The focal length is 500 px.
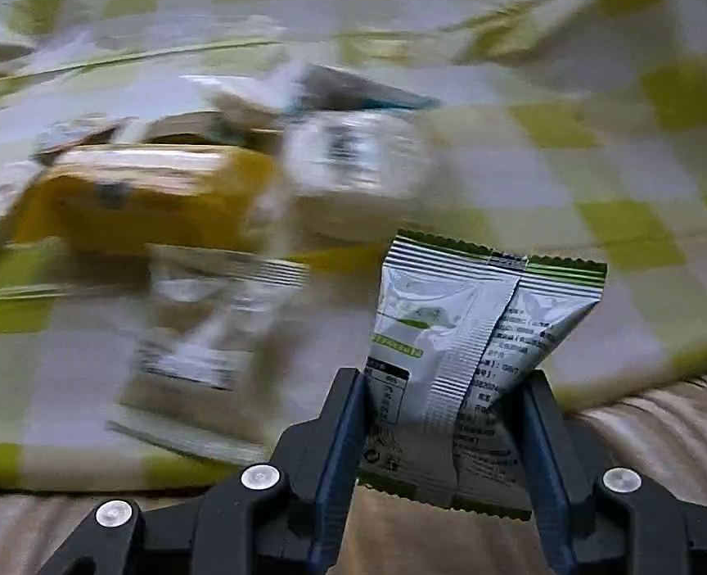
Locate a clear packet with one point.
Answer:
(210,334)

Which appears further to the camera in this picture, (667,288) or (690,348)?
(667,288)

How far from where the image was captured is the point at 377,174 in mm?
217

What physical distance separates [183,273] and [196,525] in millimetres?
142

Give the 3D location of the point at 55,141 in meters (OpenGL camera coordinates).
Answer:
(-0.169, 0.075, -0.238)

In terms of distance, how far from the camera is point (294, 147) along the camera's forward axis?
22.6 centimetres

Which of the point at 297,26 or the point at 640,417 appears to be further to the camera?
the point at 297,26

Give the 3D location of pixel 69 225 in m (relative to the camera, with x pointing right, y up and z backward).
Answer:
(-0.135, 0.026, -0.210)

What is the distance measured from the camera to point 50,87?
0.34 m

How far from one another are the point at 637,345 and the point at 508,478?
5.53 inches

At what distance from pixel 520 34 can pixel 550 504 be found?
0.39 metres

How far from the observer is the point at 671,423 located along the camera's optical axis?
164 mm

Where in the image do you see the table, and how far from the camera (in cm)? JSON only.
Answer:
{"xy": [106, 301], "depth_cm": 21.3}

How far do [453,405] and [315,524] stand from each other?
39mm

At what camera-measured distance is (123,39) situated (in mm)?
373

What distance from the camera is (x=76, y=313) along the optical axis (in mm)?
208

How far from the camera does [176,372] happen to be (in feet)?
0.58

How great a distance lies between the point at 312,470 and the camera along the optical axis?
0.275 ft

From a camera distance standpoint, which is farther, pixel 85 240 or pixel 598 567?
pixel 85 240
